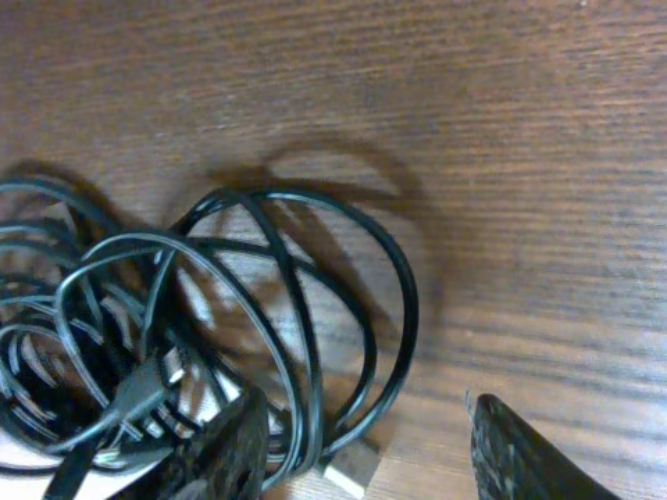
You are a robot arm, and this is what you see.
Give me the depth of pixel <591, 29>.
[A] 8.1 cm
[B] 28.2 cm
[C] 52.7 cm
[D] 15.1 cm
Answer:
[A] 8.1 cm
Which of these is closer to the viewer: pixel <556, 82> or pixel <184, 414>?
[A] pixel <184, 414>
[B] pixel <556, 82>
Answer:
[B] pixel <556, 82>
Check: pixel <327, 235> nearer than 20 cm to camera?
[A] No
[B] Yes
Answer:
[B] Yes
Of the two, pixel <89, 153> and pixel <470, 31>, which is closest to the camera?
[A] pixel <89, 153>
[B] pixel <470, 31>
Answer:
[B] pixel <470, 31>
